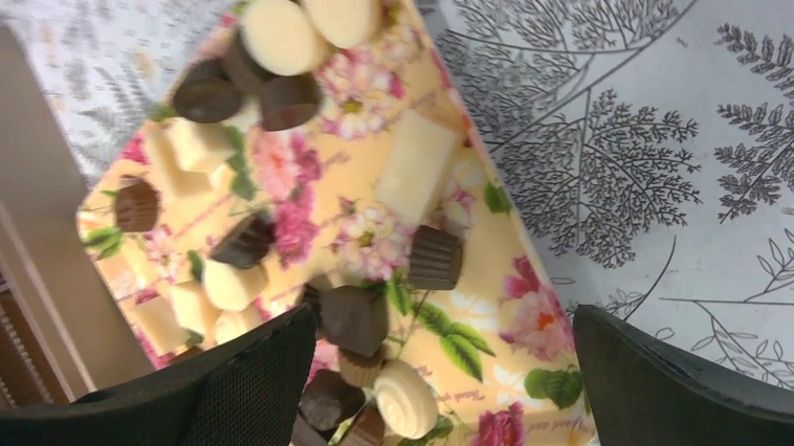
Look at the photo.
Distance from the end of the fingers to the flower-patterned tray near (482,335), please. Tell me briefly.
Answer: 1.7 inches in a straight line.
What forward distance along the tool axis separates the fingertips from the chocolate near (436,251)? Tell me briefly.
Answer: About 1.1 inches.
